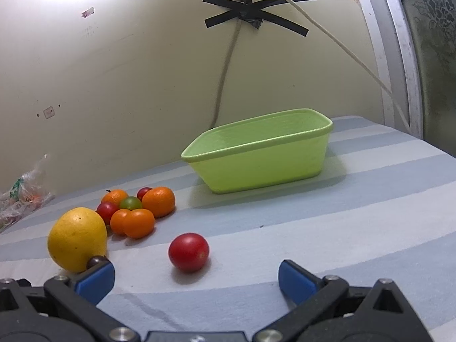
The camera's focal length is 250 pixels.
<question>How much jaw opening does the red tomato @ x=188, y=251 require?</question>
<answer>Something like 3.0 cm.</answer>
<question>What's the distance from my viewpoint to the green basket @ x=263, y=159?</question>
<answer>24.0 cm or so.</answer>
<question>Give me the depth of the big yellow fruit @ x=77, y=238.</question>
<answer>20.6 cm, roughly.</answer>
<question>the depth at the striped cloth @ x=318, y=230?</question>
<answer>17.4 cm or so.</answer>
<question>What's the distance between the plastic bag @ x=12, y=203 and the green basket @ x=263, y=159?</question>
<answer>Roughly 66.5 cm in a straight line.</answer>
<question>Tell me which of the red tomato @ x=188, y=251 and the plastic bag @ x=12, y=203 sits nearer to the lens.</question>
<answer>The red tomato is the nearer one.</answer>
